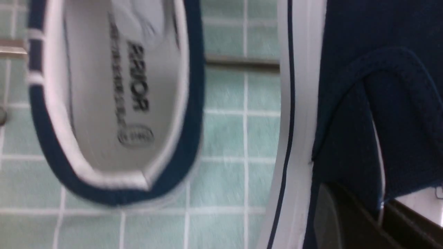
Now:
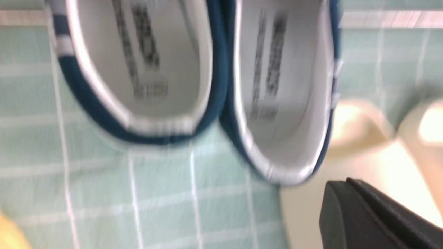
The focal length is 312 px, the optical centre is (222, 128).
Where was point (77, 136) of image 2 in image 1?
hidden
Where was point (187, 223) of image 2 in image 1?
out of view
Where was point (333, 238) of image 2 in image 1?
on the gripper
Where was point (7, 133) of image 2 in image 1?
[11, 172]
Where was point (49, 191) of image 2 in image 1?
[39, 235]
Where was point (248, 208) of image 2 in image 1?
out of view
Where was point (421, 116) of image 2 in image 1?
out of view
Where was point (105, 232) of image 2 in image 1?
out of view
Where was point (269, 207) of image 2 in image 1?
out of view
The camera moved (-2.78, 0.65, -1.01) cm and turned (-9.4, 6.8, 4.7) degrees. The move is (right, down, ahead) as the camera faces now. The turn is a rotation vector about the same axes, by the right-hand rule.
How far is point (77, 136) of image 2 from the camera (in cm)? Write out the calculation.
In image 1: hidden, so can't triangulate
Depth ≈ 24.7 cm
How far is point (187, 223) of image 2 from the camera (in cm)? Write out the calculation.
In image 1: out of view, so can't triangulate
Depth ≈ 26.5 cm
